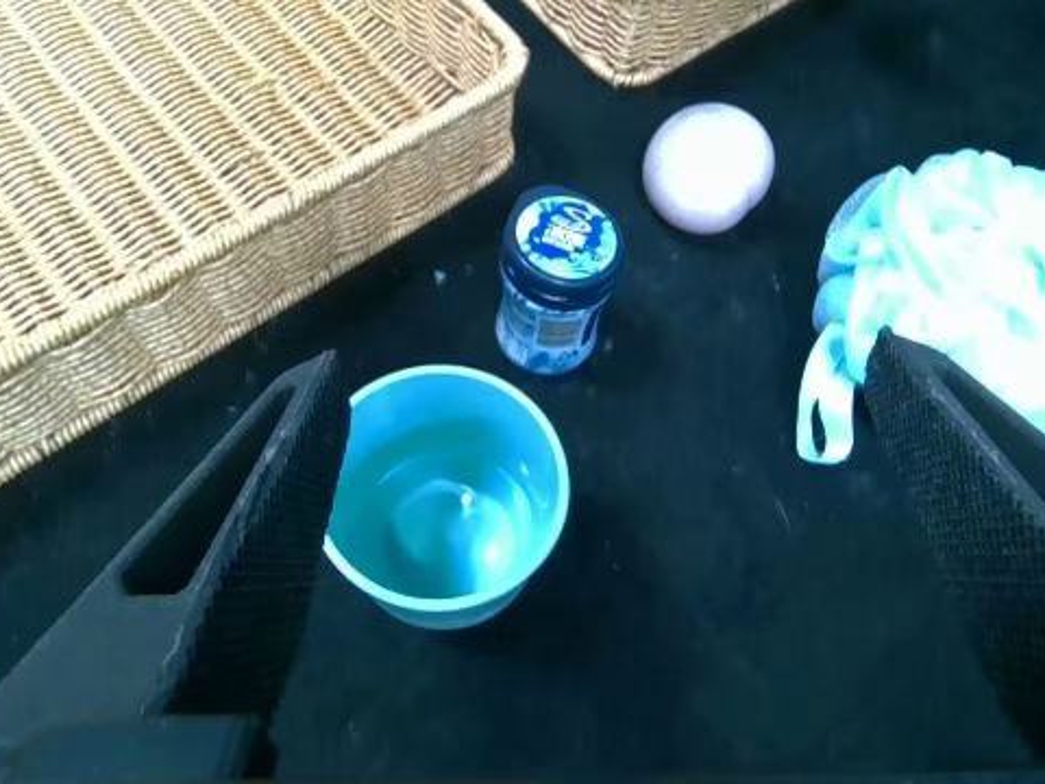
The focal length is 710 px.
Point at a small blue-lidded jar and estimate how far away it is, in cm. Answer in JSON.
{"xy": [560, 249], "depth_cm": 27.5}
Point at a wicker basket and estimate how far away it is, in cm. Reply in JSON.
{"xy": [151, 160], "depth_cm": 35.7}
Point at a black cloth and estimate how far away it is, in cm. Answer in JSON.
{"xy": [726, 641], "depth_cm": 29.5}
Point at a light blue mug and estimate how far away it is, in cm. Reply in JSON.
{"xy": [449, 508], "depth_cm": 30.1}
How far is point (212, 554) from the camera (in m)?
0.076
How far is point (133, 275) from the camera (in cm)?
26.4
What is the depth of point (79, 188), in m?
0.345
